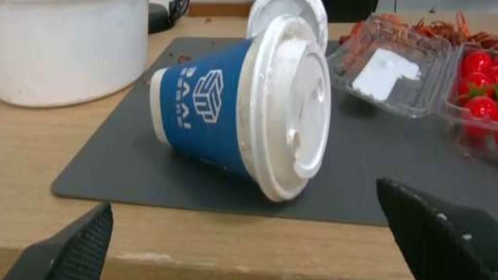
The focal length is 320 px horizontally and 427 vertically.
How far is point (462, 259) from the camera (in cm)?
7.8
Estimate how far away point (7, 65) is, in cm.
33.7
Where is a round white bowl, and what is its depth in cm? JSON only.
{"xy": [59, 36], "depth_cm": 32.2}
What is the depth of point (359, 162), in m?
0.26
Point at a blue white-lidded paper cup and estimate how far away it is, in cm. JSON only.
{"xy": [246, 108], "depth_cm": 18.5}
